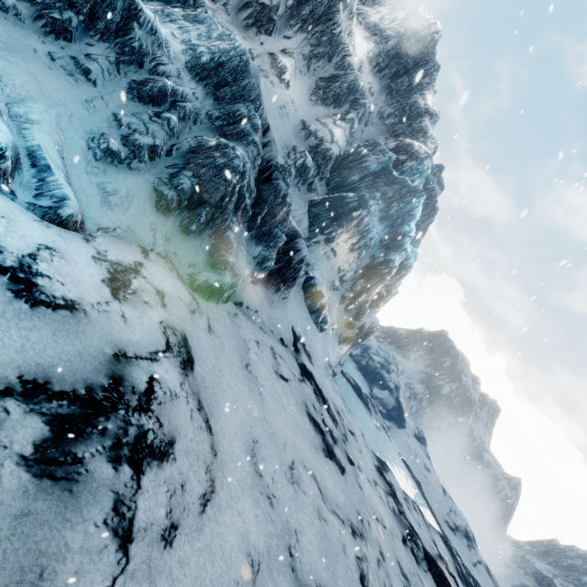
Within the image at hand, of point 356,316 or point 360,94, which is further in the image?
point 360,94

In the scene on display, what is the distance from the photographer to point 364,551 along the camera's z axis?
822 centimetres

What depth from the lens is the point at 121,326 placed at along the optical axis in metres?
4.71

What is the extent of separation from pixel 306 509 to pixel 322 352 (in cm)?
1315

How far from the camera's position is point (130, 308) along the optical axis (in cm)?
511

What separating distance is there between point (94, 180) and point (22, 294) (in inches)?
131

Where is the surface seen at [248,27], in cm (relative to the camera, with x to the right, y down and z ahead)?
(-295, -1733, 1909)

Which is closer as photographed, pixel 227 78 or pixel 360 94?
pixel 227 78

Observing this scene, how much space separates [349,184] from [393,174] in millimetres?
4252

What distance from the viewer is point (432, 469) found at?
150ft

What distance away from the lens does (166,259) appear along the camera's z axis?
732cm

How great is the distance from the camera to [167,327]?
18.7 ft

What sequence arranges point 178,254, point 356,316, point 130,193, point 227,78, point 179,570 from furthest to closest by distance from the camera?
point 356,316, point 227,78, point 178,254, point 130,193, point 179,570

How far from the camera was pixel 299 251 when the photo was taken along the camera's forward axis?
1337 cm

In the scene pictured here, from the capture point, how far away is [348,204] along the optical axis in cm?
2119

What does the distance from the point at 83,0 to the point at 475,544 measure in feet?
184

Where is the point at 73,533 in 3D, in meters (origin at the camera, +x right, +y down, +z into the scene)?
(-2.03, 2.22, 2.71)

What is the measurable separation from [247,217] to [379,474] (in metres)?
15.3

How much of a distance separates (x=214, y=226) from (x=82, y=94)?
401 cm

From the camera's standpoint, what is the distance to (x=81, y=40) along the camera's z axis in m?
6.34

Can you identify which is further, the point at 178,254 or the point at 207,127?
the point at 207,127

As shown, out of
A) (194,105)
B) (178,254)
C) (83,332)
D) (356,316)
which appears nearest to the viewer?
(83,332)

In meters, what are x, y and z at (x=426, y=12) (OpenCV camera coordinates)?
(14.69, -31.16, 32.53)
